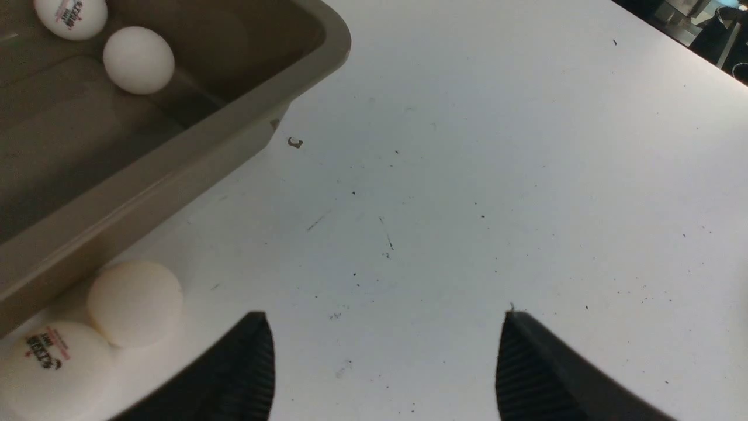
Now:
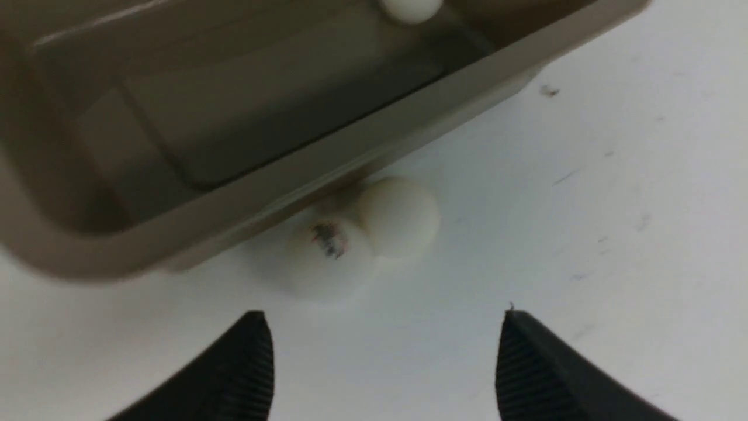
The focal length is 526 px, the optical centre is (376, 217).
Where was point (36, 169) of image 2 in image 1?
out of view
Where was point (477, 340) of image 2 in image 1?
hidden
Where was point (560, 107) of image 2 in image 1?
[306, 156]
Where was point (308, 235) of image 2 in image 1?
[21, 351]
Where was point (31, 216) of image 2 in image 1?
out of view
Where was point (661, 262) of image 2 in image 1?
[411, 283]
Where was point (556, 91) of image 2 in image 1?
[301, 142]
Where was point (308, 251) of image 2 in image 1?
[22, 369]
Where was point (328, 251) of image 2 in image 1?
[46, 363]
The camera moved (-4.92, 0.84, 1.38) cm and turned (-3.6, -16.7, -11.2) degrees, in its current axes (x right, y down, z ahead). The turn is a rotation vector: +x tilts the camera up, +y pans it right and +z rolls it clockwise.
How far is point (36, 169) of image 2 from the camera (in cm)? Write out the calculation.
Same point in image 1: out of view, so can't triangulate
Depth: about 19.0 cm
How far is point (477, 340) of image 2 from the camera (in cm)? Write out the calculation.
Same point in image 1: hidden, so can't triangulate
Depth: about 24.9 cm
